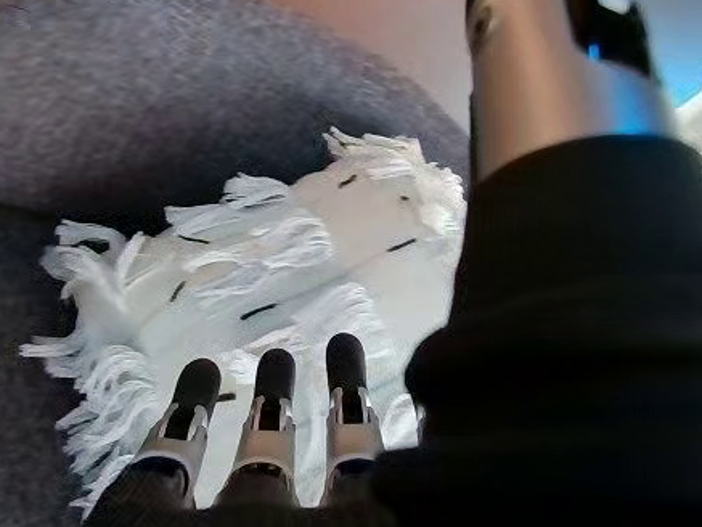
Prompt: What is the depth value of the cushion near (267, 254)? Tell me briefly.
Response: Maybe 377mm.

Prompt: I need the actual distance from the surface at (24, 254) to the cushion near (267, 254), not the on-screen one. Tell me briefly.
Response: About 193mm.

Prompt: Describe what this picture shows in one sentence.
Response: A robot hand with black-tipped fingers reaches over a white fringed cushion with short black dashes, which lies on grey upholstered furniture.

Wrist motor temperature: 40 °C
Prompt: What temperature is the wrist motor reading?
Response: 40 °C

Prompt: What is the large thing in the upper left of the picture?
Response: It is grey fabric-covered furniture that looks like part of a sofa.

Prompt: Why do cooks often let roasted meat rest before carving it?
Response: Resting helps the meat keep more of its juices when it is cut.

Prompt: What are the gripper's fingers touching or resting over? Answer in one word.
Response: Cushion

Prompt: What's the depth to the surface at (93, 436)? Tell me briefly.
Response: Maybe 329mm.

